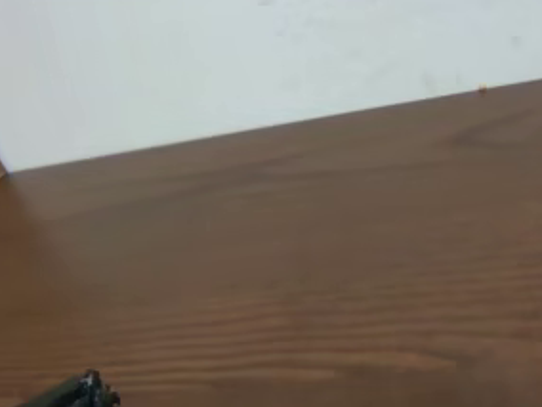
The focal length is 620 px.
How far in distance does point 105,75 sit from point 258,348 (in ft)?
1.301

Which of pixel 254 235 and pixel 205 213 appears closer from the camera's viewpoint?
pixel 254 235

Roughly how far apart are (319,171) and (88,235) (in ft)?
0.693

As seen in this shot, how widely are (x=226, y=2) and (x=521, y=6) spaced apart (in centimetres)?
27.5

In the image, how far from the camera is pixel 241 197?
55.6 cm

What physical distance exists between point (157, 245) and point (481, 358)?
11.88 inches

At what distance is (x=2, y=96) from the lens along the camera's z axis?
2.345ft

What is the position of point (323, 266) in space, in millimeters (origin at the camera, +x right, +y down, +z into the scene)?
(37, 43, 427)

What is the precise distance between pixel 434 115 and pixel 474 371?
31.9 cm

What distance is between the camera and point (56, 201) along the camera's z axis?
684 mm

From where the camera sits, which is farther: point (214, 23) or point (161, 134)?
point (161, 134)

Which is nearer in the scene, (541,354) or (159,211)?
(541,354)

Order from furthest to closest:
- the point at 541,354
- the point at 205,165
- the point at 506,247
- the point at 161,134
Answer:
the point at 161,134, the point at 205,165, the point at 506,247, the point at 541,354

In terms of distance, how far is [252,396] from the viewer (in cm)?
34.9

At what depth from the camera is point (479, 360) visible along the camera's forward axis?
30.7 cm

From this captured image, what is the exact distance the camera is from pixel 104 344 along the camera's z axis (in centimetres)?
44.0

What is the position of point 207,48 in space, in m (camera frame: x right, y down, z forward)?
(-0.059, -0.151, 0.629)

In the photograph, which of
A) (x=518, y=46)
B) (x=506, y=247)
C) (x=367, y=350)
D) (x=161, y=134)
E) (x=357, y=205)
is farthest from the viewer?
(x=161, y=134)

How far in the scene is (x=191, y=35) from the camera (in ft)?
2.051

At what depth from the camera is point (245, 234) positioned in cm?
49.9

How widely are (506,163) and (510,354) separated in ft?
0.645

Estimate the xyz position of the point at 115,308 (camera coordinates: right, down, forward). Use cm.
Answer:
(-10.7, 7.4, 47.1)

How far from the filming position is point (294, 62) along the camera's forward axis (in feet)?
2.010
